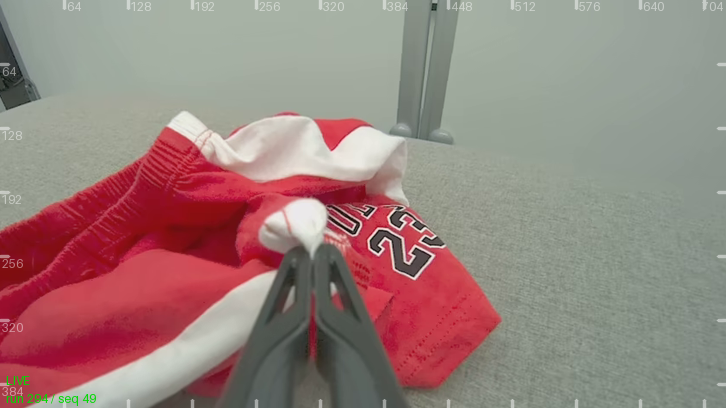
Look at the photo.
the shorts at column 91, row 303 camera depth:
139 millimetres
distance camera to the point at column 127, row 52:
861 millimetres
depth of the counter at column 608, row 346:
215 millimetres
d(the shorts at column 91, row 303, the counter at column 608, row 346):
227 millimetres
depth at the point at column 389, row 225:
215 millimetres
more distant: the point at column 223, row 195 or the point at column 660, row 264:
the point at column 660, row 264
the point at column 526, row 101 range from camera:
663 millimetres
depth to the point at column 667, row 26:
565 millimetres
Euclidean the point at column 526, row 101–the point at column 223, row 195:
585 millimetres
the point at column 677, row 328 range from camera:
227 millimetres
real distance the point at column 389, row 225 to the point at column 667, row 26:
542 millimetres
